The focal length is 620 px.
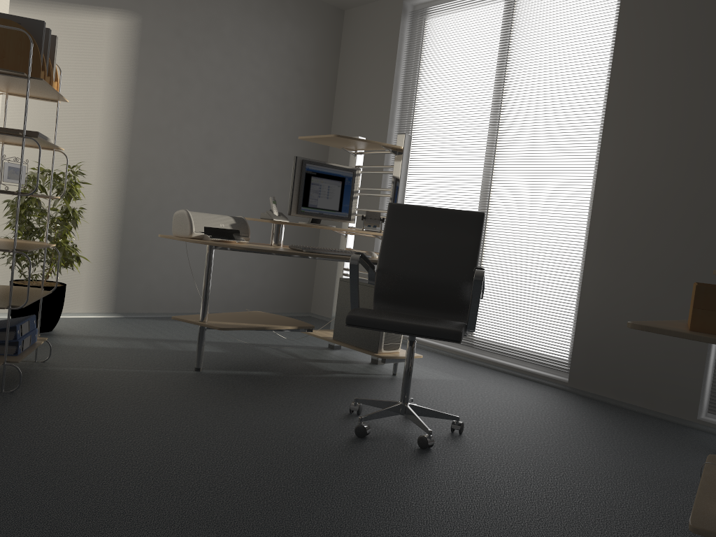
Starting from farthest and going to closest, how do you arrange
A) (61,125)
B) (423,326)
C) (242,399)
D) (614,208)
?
(61,125)
(614,208)
(242,399)
(423,326)

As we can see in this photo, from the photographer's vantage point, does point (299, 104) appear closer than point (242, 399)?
No

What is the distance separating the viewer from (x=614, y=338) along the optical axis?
153 inches

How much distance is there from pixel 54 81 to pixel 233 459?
2.15m

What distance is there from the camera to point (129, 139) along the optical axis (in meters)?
4.78

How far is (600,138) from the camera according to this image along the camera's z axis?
418 centimetres

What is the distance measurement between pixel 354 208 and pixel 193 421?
6.64 feet

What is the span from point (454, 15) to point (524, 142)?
1.34 metres

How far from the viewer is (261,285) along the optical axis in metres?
5.74

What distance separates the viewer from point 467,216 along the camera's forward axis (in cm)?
304

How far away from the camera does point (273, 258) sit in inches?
228

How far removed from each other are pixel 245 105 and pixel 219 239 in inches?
90.1

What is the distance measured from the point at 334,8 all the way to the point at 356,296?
4.09 m

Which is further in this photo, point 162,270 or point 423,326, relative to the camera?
point 162,270

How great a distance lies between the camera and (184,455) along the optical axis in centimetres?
225

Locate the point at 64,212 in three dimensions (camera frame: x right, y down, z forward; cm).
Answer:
(-196, -38, 414)

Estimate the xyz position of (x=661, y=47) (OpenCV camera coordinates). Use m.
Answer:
(1.83, -1.33, 3.75)

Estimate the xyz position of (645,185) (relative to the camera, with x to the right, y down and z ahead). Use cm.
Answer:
(175, -51, 378)

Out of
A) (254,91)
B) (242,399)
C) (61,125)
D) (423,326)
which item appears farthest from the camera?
(254,91)

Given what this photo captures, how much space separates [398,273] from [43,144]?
5.98 feet

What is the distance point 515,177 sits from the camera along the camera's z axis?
15.4 feet

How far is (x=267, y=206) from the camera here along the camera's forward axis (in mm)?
5682

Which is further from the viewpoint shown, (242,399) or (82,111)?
(82,111)
